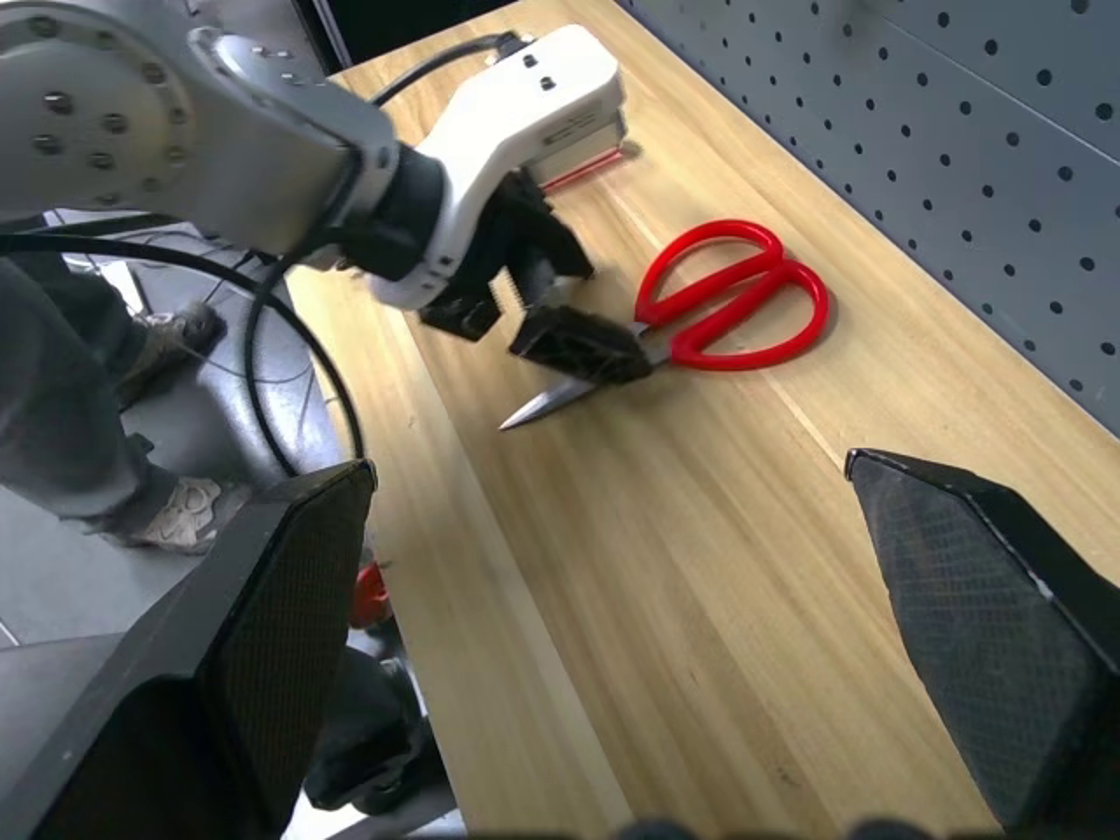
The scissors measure 90 mm across.
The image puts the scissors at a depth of 333 mm.
